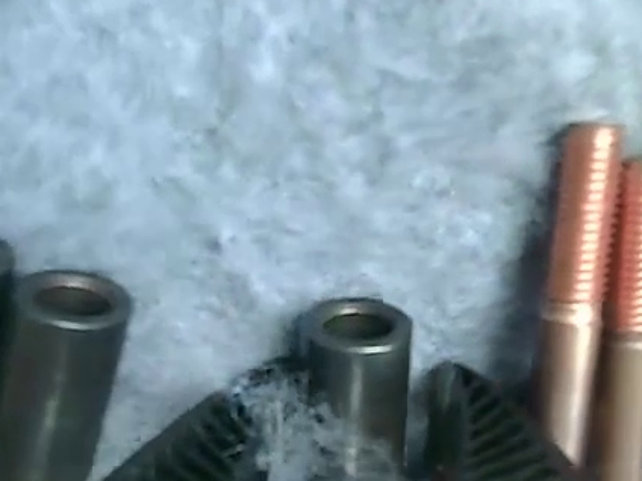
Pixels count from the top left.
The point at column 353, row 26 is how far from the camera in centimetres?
roughly 9.8 cm
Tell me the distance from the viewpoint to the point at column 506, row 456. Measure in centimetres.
roughly 9.6 cm
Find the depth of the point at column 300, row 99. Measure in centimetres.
roughly 10.2 cm
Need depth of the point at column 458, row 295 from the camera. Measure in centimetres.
roughly 11.3 cm
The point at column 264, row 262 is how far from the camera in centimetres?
roughly 11.2 cm
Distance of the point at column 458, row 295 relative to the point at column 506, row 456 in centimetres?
roughly 2.8 cm
